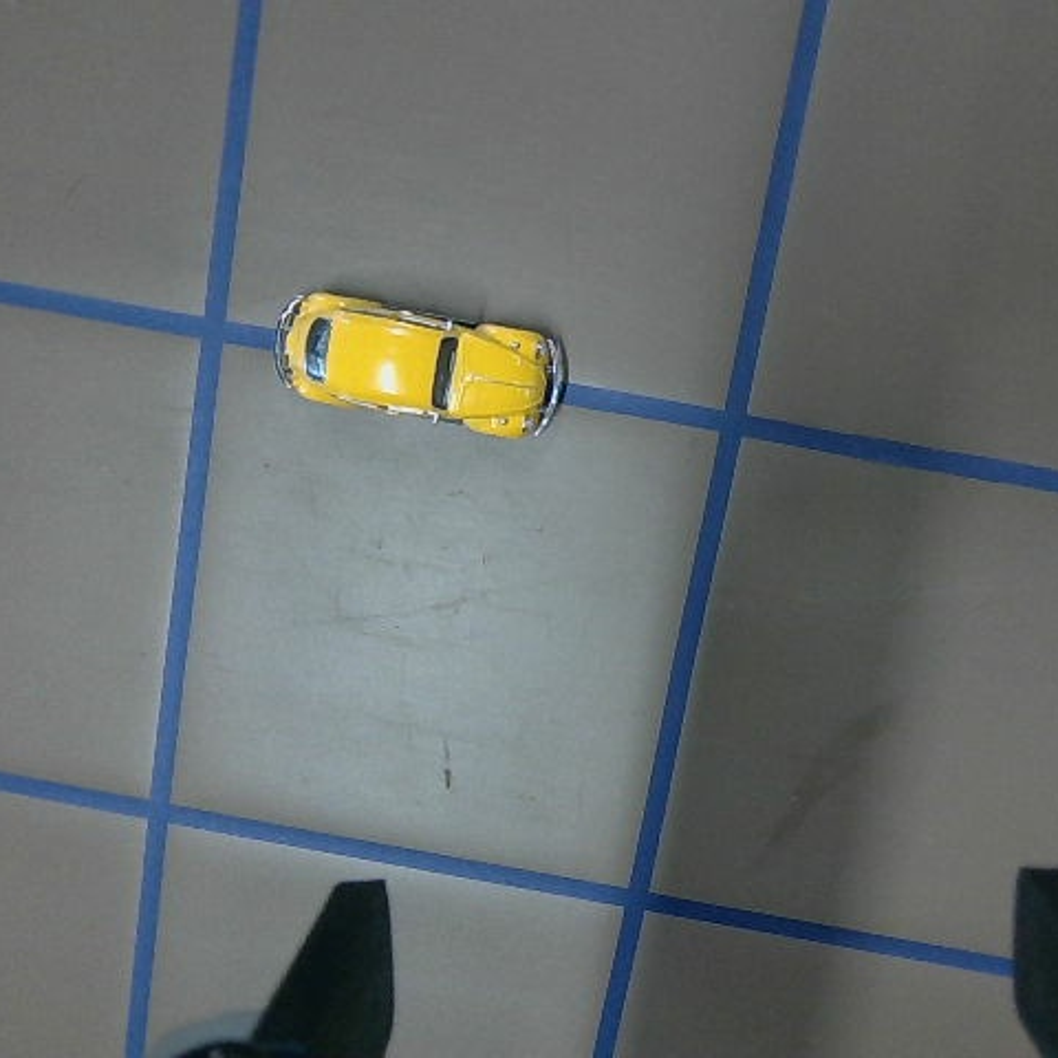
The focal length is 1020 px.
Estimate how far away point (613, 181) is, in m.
0.449
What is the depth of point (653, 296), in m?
0.457
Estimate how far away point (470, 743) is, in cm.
49.4
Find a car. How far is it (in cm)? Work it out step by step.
Position in the image: (349, 351)
Edge pixels: (277, 338), (563, 392)
Size in pixels = √((563 − 277)² + (392 − 338)²) = 291 px
Real size ≈ 12.8 cm
Distance = focal length × real size ÷ size in pixels = 1020 × 12.8 ÷ 291 = 44.9 cm
